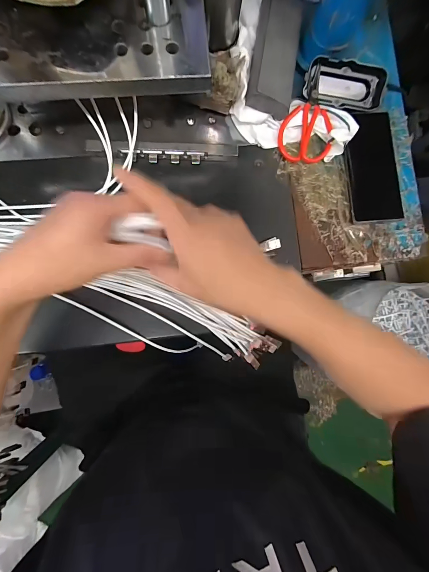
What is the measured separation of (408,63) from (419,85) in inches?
4.53

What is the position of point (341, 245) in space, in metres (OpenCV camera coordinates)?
(0.180, -0.058, 0.401)

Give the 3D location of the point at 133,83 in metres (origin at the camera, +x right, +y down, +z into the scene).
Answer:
(-0.082, -0.204, 0.287)

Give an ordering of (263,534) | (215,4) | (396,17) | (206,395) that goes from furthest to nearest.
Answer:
(396,17), (206,395), (215,4), (263,534)

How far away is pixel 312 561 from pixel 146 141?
469mm

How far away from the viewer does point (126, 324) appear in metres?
0.41

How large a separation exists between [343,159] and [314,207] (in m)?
0.08

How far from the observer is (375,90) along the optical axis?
15.67 inches

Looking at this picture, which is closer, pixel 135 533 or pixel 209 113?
pixel 135 533

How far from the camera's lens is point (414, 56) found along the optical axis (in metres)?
1.29

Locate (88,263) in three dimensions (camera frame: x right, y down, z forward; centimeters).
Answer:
(-10.7, -1.9, 24.4)

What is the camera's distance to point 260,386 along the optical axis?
0.53m

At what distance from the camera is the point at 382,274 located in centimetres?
116.3

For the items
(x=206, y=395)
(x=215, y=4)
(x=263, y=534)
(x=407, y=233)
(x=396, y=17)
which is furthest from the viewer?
(x=396, y=17)

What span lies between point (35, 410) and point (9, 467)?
65.9 centimetres

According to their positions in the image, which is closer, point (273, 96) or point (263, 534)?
point (263, 534)

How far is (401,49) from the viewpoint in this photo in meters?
1.31

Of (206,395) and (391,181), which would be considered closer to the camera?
(391,181)

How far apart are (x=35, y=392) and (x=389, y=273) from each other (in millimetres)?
1422

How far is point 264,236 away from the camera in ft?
1.28

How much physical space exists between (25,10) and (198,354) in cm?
51.3

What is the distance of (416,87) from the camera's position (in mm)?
1340

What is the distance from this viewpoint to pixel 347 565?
0.19 meters
